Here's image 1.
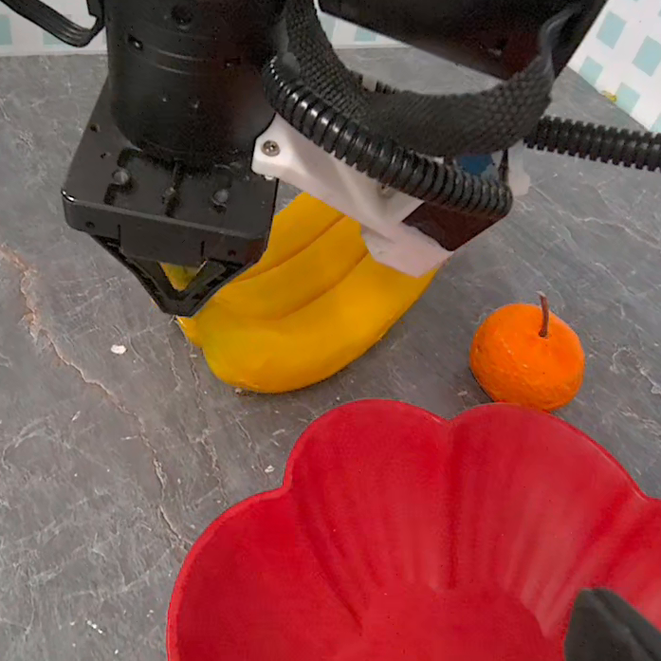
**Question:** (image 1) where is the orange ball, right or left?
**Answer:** Right

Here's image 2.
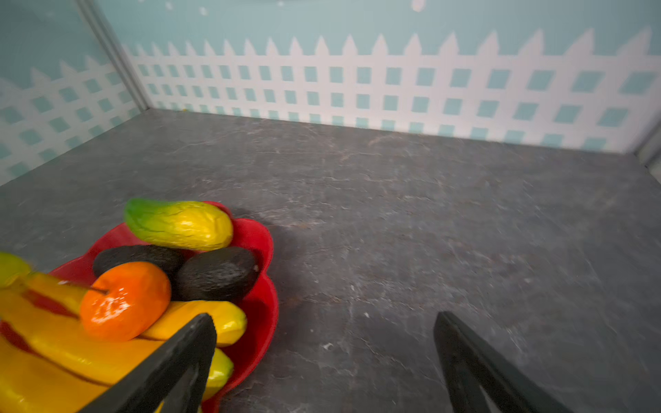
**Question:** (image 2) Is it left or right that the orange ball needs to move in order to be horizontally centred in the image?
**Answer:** Right

